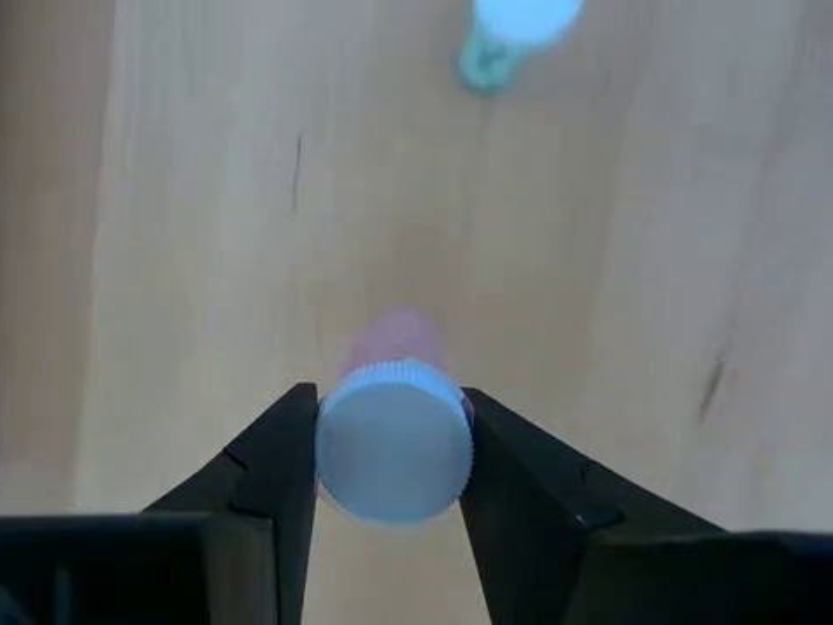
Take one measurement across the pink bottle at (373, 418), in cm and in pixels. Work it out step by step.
Actual span ≈ 2.4 cm
Edges: (317, 423), (470, 411)
Apparent span = √((470 − 317)² + (423 − 411)²) = 153 px
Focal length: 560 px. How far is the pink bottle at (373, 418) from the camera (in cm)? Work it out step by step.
Distance = focal length × actual span ÷ apparent span = 560 × 2.4 ÷ 153 = 8.8 cm
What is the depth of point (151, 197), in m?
0.210
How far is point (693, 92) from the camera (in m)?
0.191
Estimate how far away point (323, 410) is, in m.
0.091
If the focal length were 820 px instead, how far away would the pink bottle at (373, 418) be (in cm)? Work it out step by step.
Distance = focal length × actual span ÷ apparent span = 820 × 2.4 ÷ 153 = 12.9 cm
